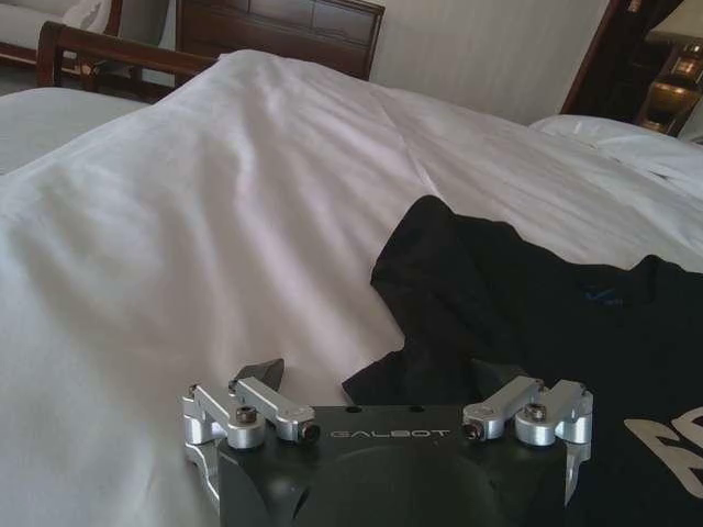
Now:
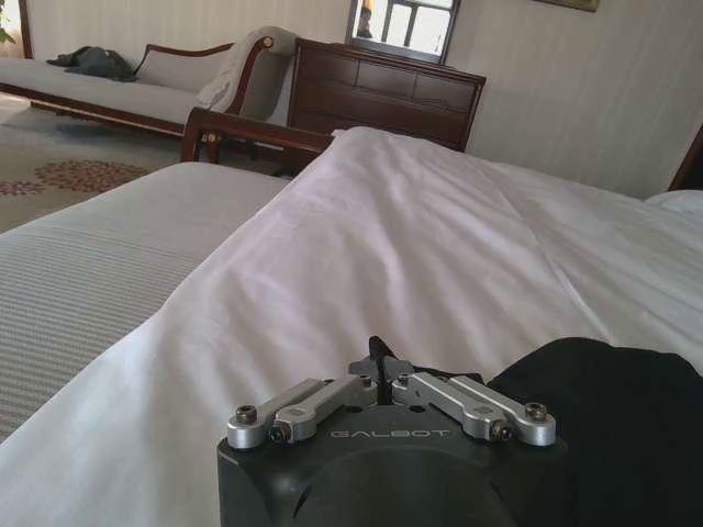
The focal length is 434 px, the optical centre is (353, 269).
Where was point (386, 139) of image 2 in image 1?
[271, 61]
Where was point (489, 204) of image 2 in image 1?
[366, 116]
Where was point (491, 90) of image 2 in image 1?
[391, 23]
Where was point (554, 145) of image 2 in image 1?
[454, 81]
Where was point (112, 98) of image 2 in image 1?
out of view
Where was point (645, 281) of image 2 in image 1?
[502, 180]
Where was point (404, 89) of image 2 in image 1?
[302, 17]
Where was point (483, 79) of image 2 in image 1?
[382, 9]
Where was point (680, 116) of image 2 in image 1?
[564, 53]
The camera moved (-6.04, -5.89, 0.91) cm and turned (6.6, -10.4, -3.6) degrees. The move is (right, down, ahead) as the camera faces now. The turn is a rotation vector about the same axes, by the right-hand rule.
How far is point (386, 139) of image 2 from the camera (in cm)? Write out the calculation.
Same point in image 1: (271, 61)
Lens distortion: small
With the camera's turn undone = (271, 61) rotated by (-6.6, 10.4, 3.6) degrees = (364, 120)
Parallax in x = 364 - 386 = -22 px
Pixels from centre = 364 - 353 = 11 px
Depth = (focal length · move right - pixels from centre · move ahead) / parallax = (434 · (-6.04) - 11 · 0.91) / (-22) = (-2621.36 - 10.01) / (-22) = -2631.37 / (-22) = 119.6 cm
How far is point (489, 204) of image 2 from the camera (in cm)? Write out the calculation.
Same point in image 1: (366, 116)
Lens distortion: small
With the camera's turn undone = (366, 116) rotated by (-6.6, 10.4, 3.6) degrees = (452, 171)
Parallax in x = 452 - 489 = -37 px
Pixels from centre = 452 - 353 = 99 px
Depth = (focal length · move right - pixels from centre · move ahead) / parallax = (434 · (-6.04) - 99 · 0.91) / (-37) = (-2621.36 - 90.09) / (-37) = -2711.45 / (-37) = 73.3 cm
